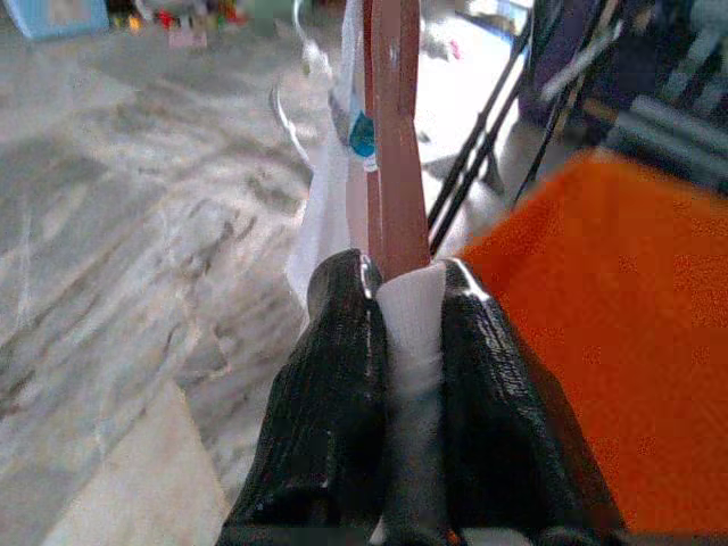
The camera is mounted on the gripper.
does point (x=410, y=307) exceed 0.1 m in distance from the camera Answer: No
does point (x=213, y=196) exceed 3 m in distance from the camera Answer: No
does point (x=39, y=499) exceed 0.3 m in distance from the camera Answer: Yes
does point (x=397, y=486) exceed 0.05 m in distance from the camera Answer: Yes
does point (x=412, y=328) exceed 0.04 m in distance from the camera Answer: Yes
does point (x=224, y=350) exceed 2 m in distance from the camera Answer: No
